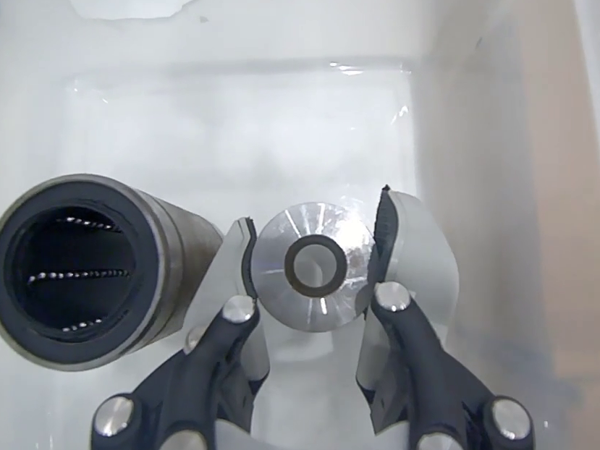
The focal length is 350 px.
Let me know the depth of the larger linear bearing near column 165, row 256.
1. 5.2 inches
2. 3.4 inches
2.
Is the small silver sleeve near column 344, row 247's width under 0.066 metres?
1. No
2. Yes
2.
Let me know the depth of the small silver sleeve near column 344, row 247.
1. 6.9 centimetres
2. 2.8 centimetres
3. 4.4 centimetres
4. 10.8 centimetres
4.
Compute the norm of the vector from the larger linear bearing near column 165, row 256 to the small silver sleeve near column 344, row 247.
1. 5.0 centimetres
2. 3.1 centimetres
1.
